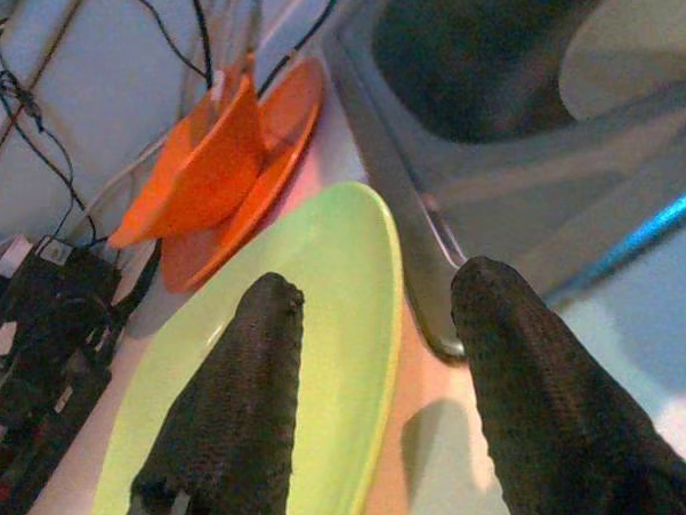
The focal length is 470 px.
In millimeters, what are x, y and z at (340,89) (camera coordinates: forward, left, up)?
(354, 2, 128)

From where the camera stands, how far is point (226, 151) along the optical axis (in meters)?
0.33

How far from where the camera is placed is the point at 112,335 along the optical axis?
1.544 feet

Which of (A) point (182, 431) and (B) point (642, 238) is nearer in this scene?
(A) point (182, 431)

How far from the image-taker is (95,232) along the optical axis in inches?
24.16

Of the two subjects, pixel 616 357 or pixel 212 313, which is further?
pixel 212 313

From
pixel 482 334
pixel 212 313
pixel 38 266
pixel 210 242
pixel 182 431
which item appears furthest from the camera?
pixel 38 266

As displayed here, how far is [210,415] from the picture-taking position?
6.3 centimetres

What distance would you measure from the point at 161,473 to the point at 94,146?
590 mm

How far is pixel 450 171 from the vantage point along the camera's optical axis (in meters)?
0.20

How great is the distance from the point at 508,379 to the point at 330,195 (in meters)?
0.16

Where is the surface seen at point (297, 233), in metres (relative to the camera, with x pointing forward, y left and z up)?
(0.249, 0.025, 0.013)

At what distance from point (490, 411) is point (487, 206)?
107mm

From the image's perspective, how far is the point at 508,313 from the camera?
77 mm

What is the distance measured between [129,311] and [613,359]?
47.6cm

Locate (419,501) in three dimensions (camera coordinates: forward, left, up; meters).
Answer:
(0.133, -0.022, -0.072)

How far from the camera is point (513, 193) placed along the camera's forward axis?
165mm

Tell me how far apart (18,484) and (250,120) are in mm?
383

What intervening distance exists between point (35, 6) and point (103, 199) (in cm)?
22.4

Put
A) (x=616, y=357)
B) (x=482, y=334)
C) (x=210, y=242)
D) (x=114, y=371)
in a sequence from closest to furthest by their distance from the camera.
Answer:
1. (x=482, y=334)
2. (x=616, y=357)
3. (x=210, y=242)
4. (x=114, y=371)

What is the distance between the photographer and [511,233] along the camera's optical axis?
15.5 cm

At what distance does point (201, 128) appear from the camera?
43.6 centimetres

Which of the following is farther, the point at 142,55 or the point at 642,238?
the point at 142,55
